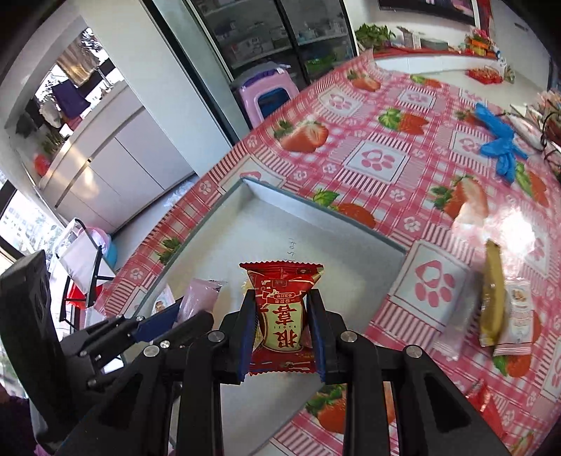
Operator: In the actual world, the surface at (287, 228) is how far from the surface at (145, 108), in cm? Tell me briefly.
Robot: The distance is about 118.8 cm.
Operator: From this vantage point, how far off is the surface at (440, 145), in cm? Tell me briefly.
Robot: It's roughly 23.6 cm from the lens.
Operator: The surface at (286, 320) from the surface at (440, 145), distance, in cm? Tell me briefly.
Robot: That's roughly 32.2 cm.
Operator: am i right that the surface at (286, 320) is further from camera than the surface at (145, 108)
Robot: no
